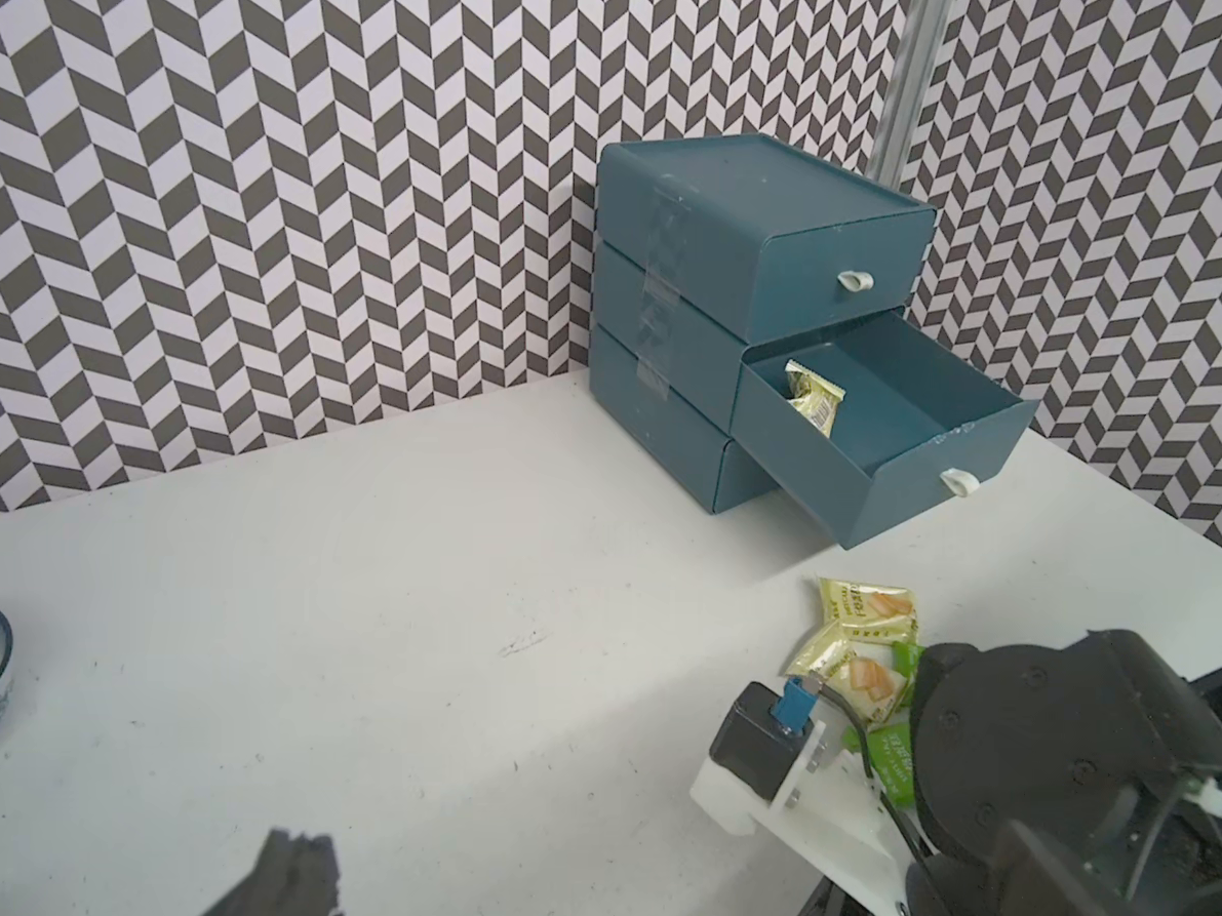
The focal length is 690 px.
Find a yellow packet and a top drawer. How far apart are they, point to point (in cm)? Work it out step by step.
Yellow packet: at (862, 649), depth ≈ 48.3 cm
Top drawer: at (793, 247), depth ≈ 47.6 cm
Offset in the image plane ≈ 26.6 cm
Depth offset = 48.3 - 47.6 = 0.7 cm
Distance = √(offset in the image plane² + depth offset²) = √(26.6² + 0.7²) = 26.6 cm
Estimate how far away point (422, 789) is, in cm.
38.7
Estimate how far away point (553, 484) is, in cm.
60.0
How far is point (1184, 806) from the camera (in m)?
0.181
